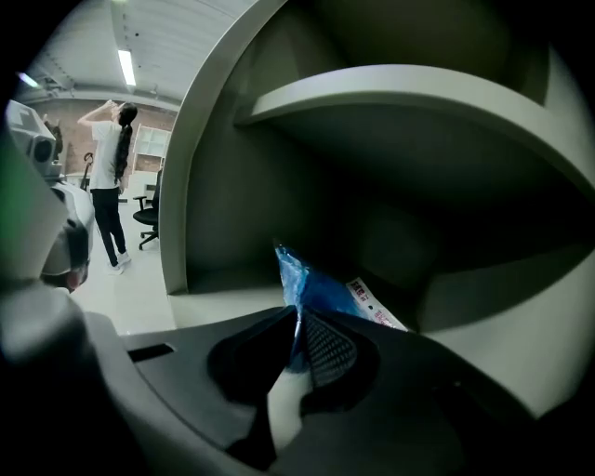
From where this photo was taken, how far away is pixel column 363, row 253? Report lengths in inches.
15 inches
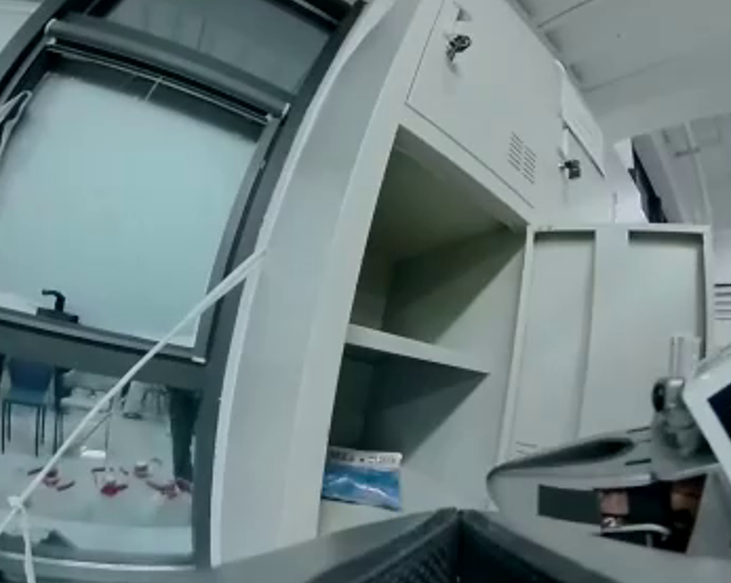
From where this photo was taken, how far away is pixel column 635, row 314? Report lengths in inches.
12 inches
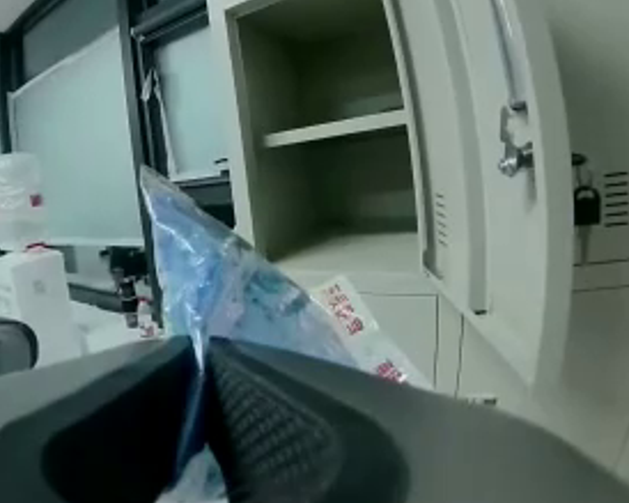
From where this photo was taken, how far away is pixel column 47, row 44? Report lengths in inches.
65 inches
